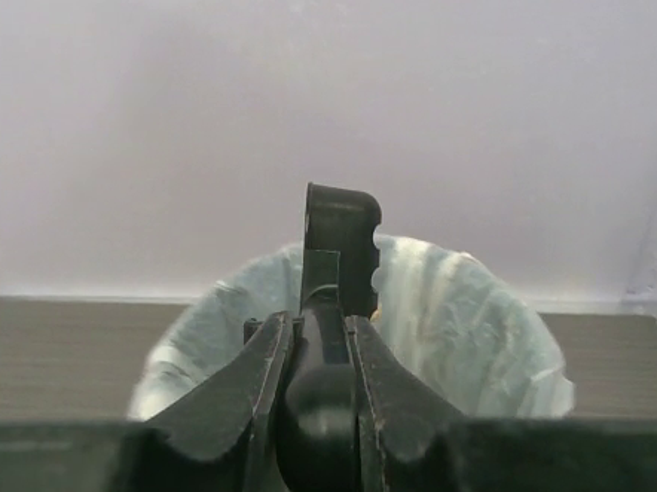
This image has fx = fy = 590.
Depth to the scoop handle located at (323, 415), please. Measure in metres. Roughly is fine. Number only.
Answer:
0.09
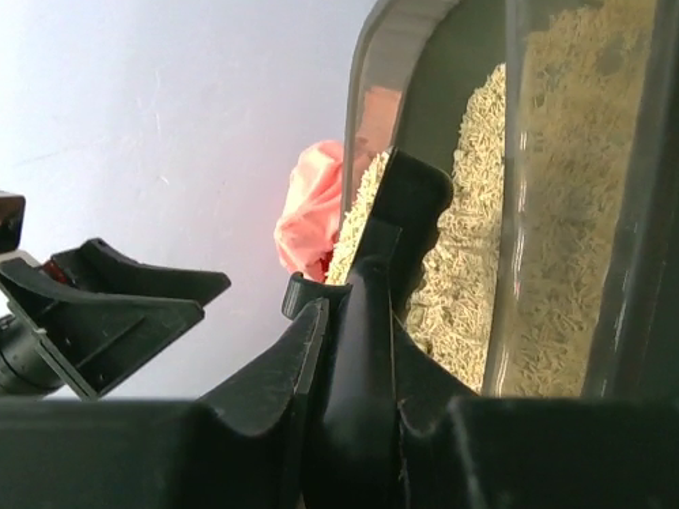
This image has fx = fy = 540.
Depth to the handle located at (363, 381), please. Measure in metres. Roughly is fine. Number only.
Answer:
0.09
